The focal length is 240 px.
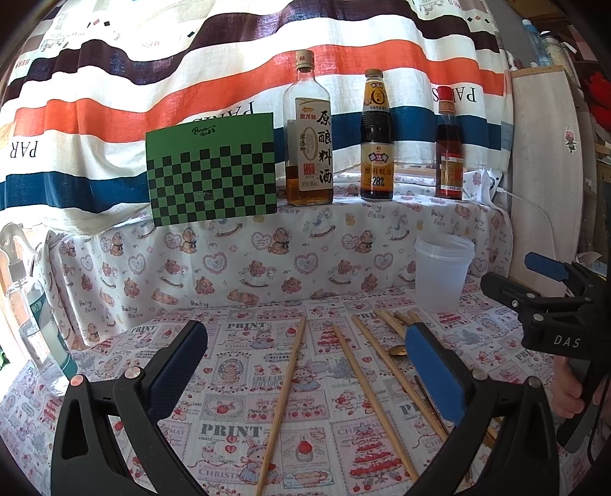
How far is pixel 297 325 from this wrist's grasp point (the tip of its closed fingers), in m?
0.19

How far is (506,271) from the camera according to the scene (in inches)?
16.38

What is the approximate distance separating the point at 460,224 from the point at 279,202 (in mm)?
346

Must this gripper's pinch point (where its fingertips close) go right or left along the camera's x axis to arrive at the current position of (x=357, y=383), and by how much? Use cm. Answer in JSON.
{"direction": "right", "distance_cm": 5.3}

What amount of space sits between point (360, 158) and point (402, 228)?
14.3 centimetres

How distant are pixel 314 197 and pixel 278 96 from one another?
0.19 meters

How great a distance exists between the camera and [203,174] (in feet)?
0.87

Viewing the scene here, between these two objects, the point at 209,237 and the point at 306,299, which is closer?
the point at 209,237

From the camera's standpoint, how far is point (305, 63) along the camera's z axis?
270 mm

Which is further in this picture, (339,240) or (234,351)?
(339,240)

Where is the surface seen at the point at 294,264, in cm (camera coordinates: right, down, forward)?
(-1.4, 1.3, 34.5)

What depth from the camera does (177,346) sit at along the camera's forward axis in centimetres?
8.0

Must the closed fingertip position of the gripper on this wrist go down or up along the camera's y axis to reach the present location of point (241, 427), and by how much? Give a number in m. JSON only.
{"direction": "down", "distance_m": 0.113}

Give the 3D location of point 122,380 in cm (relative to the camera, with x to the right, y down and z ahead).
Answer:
(-6.3, 4.3, 5.4)

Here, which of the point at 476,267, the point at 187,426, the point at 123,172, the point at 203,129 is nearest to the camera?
the point at 187,426

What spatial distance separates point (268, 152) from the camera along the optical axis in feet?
0.88

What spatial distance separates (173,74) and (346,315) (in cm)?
47.6

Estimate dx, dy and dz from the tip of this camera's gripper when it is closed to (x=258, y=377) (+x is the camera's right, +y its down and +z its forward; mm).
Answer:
(-47, 93, 86)

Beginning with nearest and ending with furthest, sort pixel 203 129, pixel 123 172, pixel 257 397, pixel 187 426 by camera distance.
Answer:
pixel 187 426 → pixel 257 397 → pixel 203 129 → pixel 123 172

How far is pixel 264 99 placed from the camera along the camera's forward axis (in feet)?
1.08

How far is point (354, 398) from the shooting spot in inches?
7.32

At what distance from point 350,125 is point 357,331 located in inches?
13.68

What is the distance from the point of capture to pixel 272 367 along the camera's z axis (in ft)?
0.76

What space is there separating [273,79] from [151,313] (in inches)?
17.78

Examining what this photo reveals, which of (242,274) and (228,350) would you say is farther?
(242,274)

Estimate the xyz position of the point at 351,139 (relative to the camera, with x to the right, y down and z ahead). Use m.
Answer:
(0.086, -0.214, 0.388)

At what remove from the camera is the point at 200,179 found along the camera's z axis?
266 mm
